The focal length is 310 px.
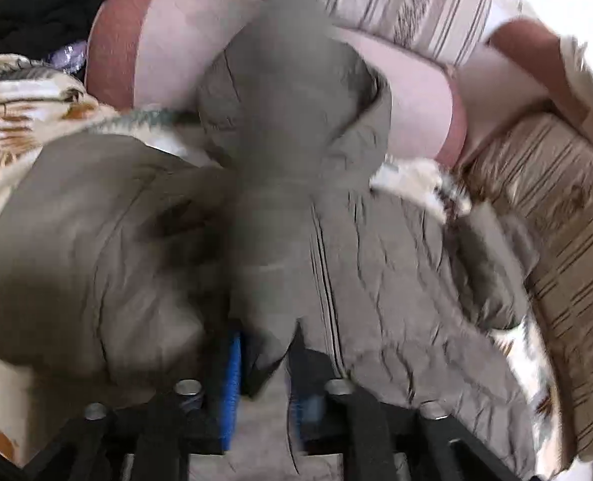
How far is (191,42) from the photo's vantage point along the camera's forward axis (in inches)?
15.03

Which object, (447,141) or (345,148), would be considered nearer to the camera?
(345,148)

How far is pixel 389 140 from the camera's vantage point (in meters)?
0.59

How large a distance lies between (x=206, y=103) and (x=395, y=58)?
42.6 cm

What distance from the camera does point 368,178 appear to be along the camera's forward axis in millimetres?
423

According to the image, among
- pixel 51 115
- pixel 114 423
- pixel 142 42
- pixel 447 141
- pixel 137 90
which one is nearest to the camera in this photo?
pixel 114 423

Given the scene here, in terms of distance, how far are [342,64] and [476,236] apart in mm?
327

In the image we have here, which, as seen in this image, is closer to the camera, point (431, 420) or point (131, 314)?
point (431, 420)

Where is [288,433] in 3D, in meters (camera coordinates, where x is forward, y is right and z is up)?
(0.195, -0.003, -0.142)

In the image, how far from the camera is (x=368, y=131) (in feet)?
1.34

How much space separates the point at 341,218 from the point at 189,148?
210 millimetres

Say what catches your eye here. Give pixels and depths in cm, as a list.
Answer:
- pink bolster (178,43): 37.6 cm

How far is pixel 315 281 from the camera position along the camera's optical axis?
300 mm

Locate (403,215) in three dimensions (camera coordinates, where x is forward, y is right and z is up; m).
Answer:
(0.426, 0.156, 0.037)

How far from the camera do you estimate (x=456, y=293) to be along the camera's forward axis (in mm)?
376

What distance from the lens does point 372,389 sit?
246 millimetres

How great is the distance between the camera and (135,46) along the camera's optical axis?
0.36 metres

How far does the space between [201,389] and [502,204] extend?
2.448 feet
